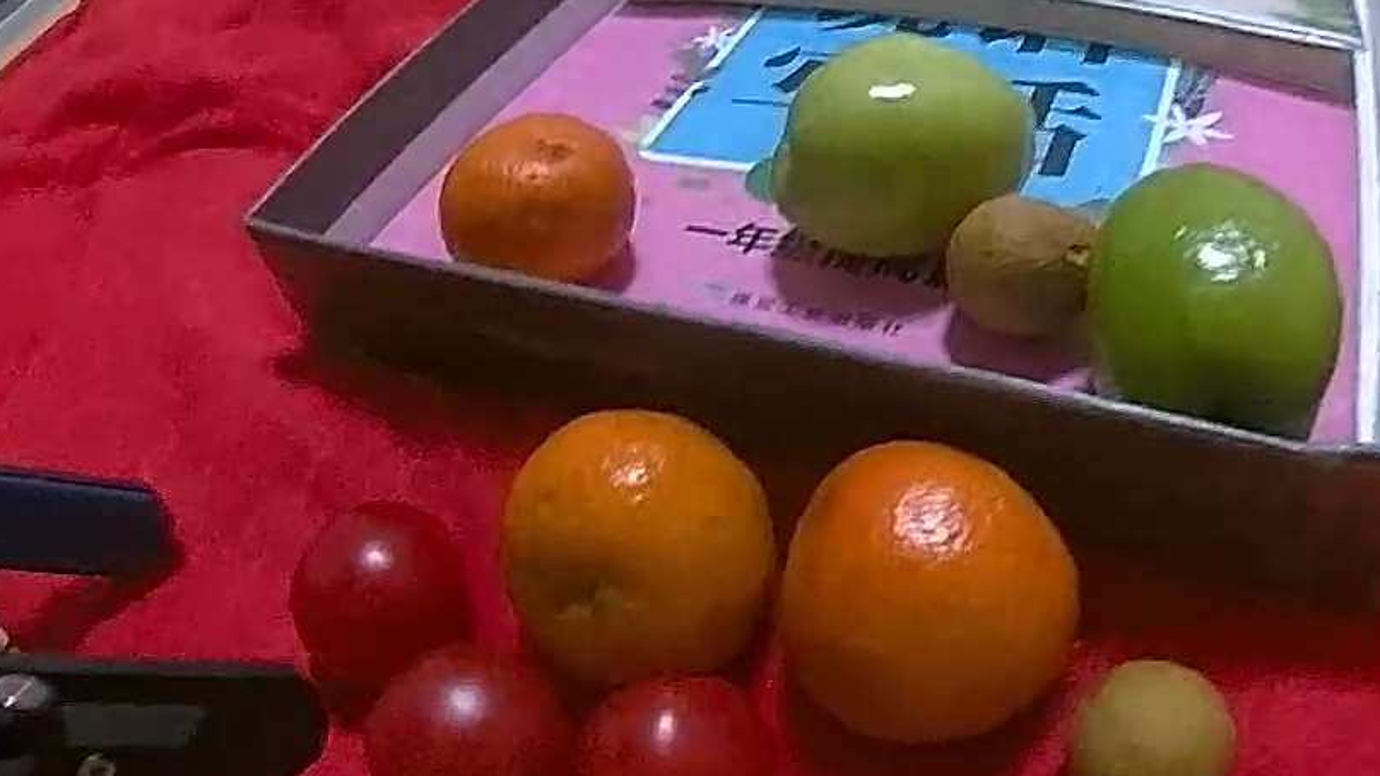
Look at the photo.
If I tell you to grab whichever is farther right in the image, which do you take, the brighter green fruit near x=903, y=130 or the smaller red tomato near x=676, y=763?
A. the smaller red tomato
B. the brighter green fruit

B

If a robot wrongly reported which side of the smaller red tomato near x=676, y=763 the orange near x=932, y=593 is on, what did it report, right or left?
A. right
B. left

B

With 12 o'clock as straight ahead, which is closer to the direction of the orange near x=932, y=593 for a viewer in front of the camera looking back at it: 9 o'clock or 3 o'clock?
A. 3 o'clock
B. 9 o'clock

B

